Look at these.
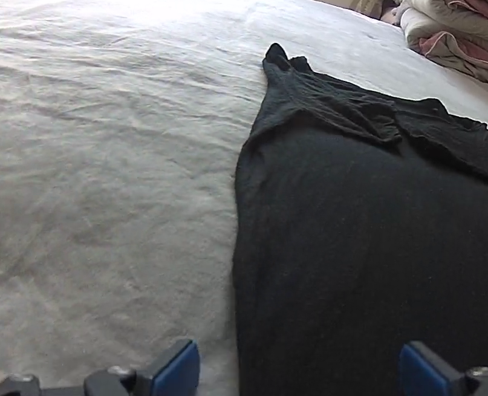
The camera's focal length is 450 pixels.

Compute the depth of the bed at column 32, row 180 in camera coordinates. 225 millimetres.
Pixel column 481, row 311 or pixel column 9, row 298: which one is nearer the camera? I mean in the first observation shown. Pixel column 9, row 298.
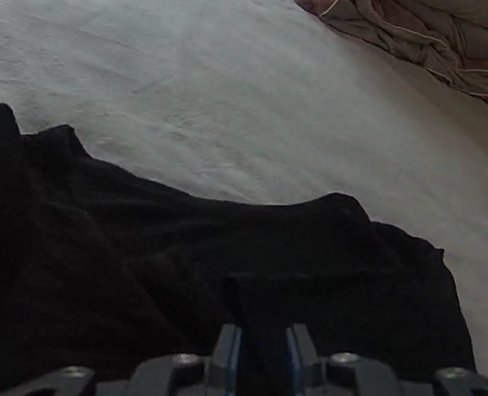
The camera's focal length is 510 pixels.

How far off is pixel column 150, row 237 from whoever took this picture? 257 millimetres.
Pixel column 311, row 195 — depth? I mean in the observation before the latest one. 283 millimetres.
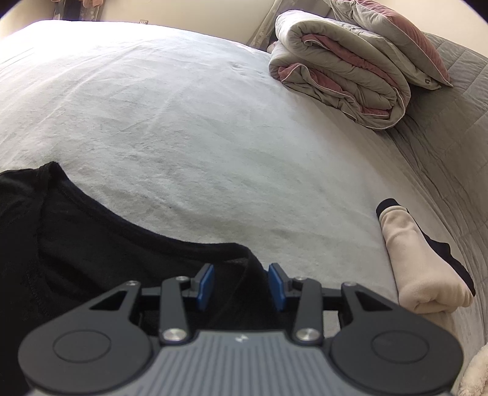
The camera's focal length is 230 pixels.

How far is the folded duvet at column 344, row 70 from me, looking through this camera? 544 millimetres.
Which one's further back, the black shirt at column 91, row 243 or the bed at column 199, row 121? The bed.
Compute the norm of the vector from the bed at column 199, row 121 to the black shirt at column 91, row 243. 227 millimetres.
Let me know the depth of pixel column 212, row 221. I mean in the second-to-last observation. 288 millimetres.
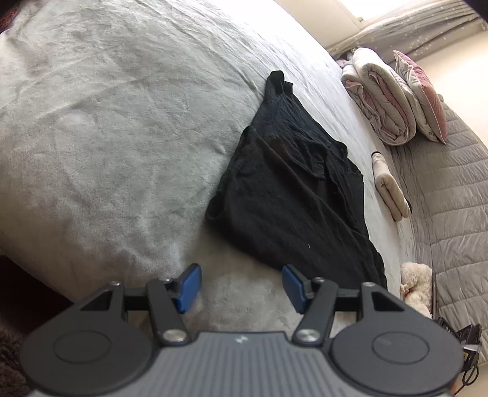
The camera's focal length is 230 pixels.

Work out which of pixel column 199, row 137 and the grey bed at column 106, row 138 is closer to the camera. The grey bed at column 106, row 138.
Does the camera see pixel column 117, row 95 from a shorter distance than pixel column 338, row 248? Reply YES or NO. YES.
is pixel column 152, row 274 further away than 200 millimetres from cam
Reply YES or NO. NO.
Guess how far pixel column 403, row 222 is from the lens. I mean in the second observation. 395 millimetres.
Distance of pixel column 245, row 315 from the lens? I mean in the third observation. 159 millimetres.
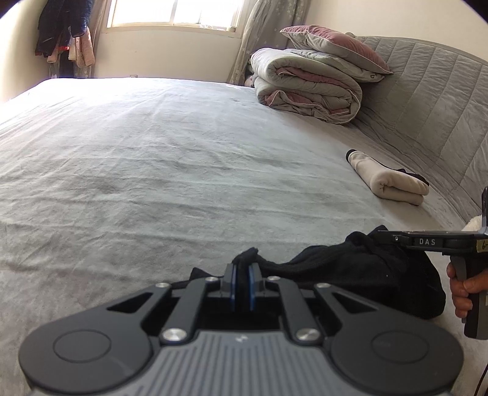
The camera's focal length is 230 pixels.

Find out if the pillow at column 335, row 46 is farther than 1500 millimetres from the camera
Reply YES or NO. NO.
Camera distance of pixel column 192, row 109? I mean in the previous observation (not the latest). 204 millimetres.
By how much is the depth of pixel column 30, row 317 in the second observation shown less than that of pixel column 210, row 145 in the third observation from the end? 93 millimetres.
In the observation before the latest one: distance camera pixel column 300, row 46 670 millimetres.
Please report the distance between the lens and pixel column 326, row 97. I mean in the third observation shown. 610 millimetres.
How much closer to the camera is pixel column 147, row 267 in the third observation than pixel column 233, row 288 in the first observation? 44 millimetres.
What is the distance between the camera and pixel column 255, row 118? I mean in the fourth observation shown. 266 millimetres.
